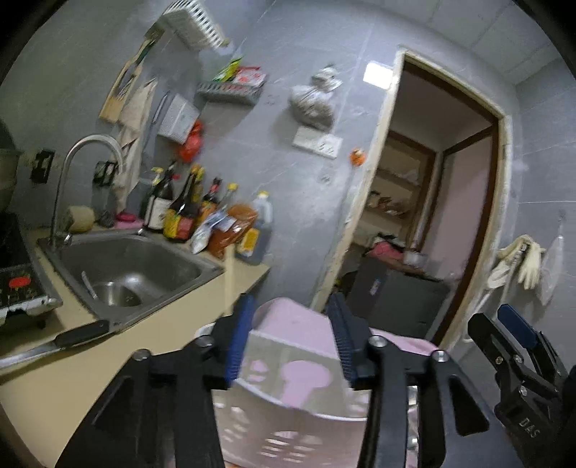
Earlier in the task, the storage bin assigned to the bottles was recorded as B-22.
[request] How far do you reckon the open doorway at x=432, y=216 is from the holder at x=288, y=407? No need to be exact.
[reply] roughly 84 inches
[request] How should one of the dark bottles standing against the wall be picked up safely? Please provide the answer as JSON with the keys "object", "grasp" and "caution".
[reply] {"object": "dark bottle", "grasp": "Grip the body firmly from the side and lift it straight up.", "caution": "Keep it upright and avoid knocking over the neighbouring bottles."}
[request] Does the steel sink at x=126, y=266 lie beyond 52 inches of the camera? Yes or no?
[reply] no
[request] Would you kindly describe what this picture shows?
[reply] The picture shows a kitchen with a metal sink set in a beige counter, bottles along a grey wall, an open doorway, and black gripper fingers in front of a white container.
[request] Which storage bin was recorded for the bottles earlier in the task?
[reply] Bin B-22.
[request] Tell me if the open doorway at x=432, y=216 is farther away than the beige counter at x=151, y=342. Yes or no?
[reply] yes
